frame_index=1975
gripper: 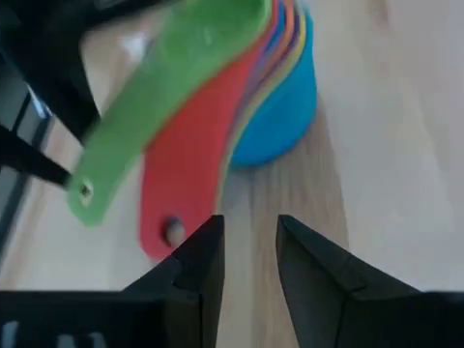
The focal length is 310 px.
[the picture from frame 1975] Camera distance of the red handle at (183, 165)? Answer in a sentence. The z-distance from the camera to the red handle at (183, 165) is 15.0 centimetres.
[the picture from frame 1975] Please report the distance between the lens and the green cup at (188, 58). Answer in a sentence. Along the camera's viewing axis, the green cup at (188, 58) is 13.9 centimetres out.
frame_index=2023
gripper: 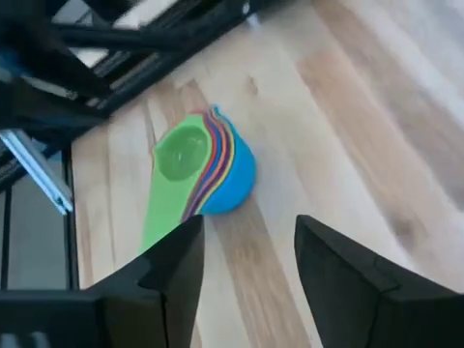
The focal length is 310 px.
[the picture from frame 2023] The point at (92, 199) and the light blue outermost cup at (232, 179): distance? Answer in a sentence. The 3D distance between the point at (92, 199) and the light blue outermost cup at (232, 179) comes to 22.0 centimetres.
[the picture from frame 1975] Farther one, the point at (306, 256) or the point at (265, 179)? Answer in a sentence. For the point at (306, 256) versus the point at (265, 179), the deeper object is the point at (265, 179).
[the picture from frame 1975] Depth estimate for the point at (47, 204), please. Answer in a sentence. The picture puts the point at (47, 204) at a depth of 22.3 centimetres.
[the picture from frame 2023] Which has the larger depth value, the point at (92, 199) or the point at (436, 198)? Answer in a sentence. From the camera's viewpoint, the farther of the point at (92, 199) and the point at (436, 198) is the point at (92, 199).
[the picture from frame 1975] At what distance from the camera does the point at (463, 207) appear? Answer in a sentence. Relative to the camera, the point at (463, 207) sits at a depth of 13.1 centimetres.
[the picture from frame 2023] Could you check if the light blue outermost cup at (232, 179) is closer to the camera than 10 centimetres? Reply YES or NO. NO
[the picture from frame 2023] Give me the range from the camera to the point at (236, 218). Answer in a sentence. In camera coordinates, the point at (236, 218) has a depth of 28.9 centimetres.
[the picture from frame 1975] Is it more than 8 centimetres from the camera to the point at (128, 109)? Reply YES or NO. YES
